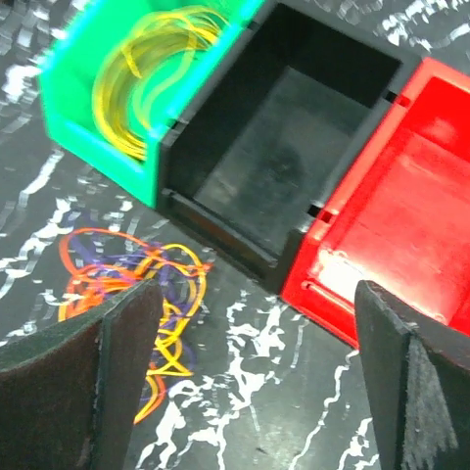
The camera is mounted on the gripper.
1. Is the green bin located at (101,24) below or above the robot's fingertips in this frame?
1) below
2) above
2) above
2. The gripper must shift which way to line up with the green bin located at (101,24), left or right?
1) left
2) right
1) left
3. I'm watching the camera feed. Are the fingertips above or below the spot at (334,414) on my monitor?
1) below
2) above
2) above
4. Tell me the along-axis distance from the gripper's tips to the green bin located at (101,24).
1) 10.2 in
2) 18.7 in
1) 10.2 in
